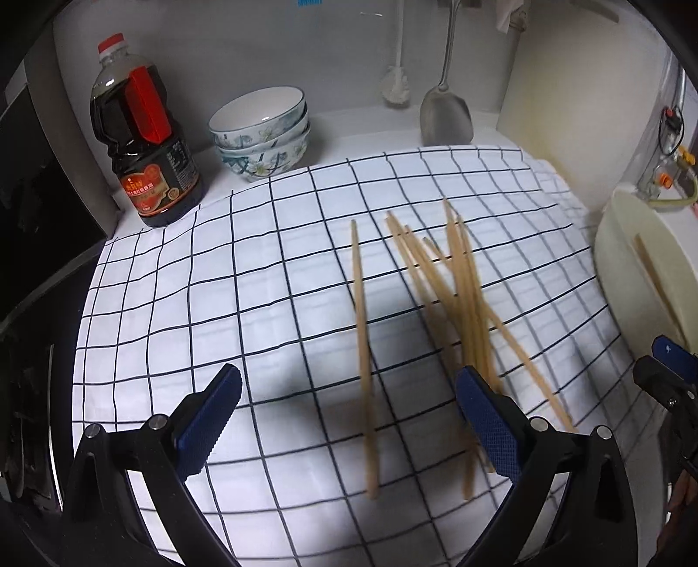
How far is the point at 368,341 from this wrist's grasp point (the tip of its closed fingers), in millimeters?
69

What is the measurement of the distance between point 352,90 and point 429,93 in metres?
0.11

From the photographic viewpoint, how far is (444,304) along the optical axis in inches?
8.30

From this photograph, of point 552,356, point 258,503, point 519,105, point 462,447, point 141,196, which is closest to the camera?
point 258,503

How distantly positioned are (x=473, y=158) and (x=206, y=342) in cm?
38.8

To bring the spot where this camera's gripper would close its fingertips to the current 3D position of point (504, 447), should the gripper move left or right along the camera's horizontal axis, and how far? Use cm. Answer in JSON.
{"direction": "right", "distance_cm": 4.8}

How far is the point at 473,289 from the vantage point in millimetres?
215

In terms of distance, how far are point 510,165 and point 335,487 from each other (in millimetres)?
442

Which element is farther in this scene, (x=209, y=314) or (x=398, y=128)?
(x=398, y=128)

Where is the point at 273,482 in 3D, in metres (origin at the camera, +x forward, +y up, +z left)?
(0.140, -0.127, 0.050)

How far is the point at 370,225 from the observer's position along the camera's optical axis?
0.856ft

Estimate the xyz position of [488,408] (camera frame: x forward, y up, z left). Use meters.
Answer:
(0.079, -0.041, -0.049)

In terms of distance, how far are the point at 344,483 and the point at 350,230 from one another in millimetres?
217

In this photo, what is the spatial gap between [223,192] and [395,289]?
0.26m

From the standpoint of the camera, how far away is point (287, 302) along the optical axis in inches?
8.48

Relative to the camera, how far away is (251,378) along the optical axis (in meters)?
0.18

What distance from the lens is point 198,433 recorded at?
0.07 meters

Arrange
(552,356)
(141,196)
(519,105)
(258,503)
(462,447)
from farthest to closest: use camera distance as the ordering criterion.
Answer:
1. (519,105)
2. (141,196)
3. (552,356)
4. (462,447)
5. (258,503)

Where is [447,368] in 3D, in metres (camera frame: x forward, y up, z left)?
(0.184, -0.057, -0.073)

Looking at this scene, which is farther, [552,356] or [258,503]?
[552,356]

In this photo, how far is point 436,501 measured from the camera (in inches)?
5.16

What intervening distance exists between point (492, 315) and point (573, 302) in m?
0.12

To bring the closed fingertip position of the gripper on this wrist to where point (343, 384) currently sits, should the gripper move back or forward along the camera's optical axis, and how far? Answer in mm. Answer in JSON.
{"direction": "forward", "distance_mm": 49}

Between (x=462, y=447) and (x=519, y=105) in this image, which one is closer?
(x=462, y=447)

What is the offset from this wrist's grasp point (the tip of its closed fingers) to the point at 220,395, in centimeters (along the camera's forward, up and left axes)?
(-4.4, -0.4, 4.8)

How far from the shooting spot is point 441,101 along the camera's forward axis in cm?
29.1

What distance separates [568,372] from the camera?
0.17 m
